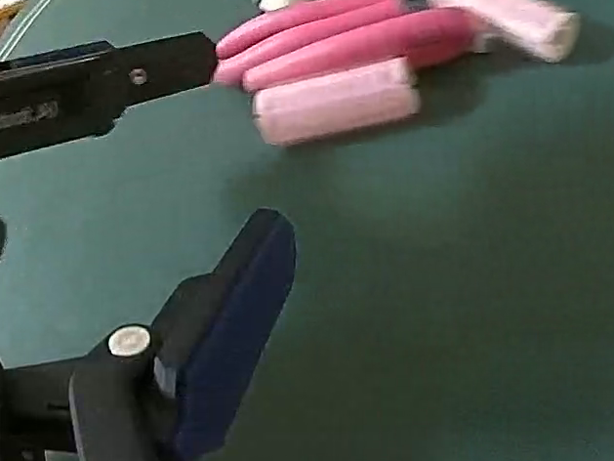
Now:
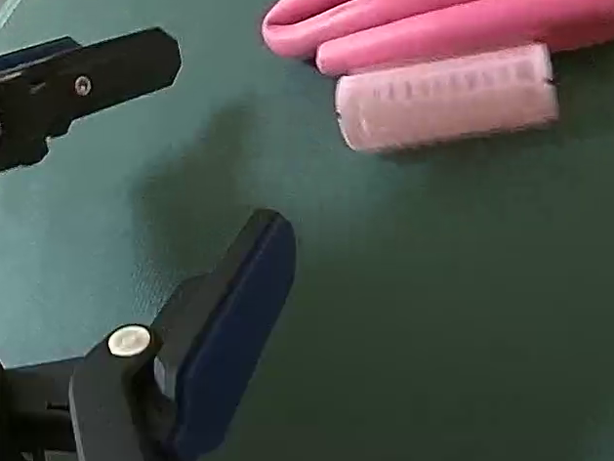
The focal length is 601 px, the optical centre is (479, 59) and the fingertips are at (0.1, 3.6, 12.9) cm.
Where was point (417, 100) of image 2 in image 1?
[313, 103]
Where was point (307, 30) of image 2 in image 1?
[239, 61]
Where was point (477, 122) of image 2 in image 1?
[357, 117]
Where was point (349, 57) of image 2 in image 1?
[267, 77]
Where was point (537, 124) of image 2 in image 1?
[402, 117]
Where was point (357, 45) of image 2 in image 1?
[273, 68]
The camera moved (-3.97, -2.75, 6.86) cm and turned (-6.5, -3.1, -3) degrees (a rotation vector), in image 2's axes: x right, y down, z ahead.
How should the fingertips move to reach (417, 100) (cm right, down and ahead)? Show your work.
Match in image 1: (313, 103)
Lens distortion: small
With the camera's turn undone = (313, 103) rotated by (6.5, 3.1, 3) degrees = (347, 27)
Parallax in y = 27 - 100 = -73 px
Pixels from centre = 27 - 59 = -32 px
Depth = (focal length · move down - pixels from centre · move ahead) / parallax = (601 · (-2.75) - (-32) · 6.86) / (-73) = (-1652.75 - (-219.52)) / (-73) = -1433.23 / (-73) = 19.6 cm
Right of the camera = (x - centre x) · depth / focal length = (417 - 479) · 19.6 / 601 = -2.0 cm
Down from the camera = (y - centre y) · depth / focal length = (100 - 59) · 19.6 / 601 = 1.3 cm
From the fingertips = (right, down, depth) - fingertips = (-2.0, 1.3, 19.6) - (0.1, 3.6, 12.9) = (-2.1, -2.3, 6.7) cm
Between the fingers? no
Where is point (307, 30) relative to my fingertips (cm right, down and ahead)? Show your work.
Match in image 1: (239, 61)
Lens distortion: significant, but it mostly cancels in the depth
With the camera's turn undone = (239, 61) rotated by (6.5, 3.1, 3) degrees = (276, -18)
Parallax in y = -18 - 30 = -48 px
Pixels from centre = -18 - 59 = -77 px
Depth = (focal length · move down - pixels from centre · move ahead) / parallax = (601 · (-2.75) - (-77) · 6.86) / (-48) = (-1652.75 - (-528.22)) / (-48) = -1124.53 / (-48) = 23.4 cm
Right of the camera ≈ -6.9 cm
Down from the camera ≈ -1.1 cm
From the fingertips = (right, down, depth) - fingertips = (-6.9, -1.1, 23.4) - (0.1, 3.6, 12.9) = (-7.0, -4.7, 10.5) cm
Between the fingers? no
